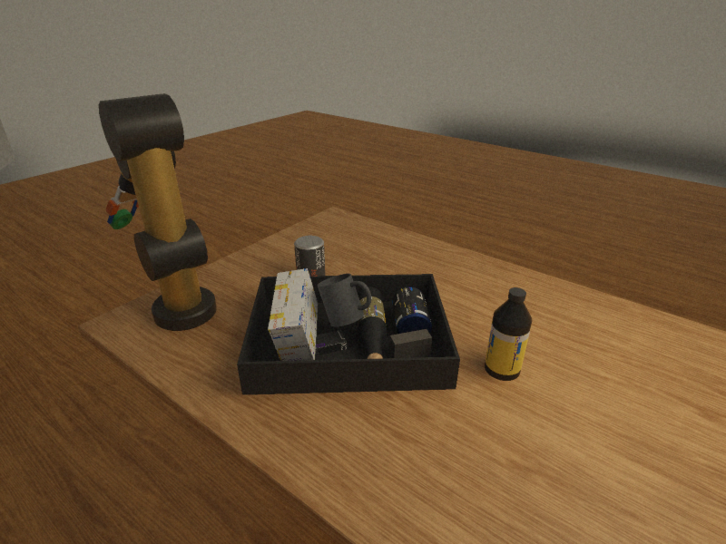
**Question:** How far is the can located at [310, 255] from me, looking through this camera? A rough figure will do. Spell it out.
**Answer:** One hundred sixteen centimetres

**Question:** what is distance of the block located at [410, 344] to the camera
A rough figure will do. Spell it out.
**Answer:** Ninety-five centimetres

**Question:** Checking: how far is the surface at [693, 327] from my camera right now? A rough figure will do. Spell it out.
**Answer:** One hundred six centimetres

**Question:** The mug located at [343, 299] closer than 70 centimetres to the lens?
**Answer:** No

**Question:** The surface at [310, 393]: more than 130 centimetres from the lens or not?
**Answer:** No

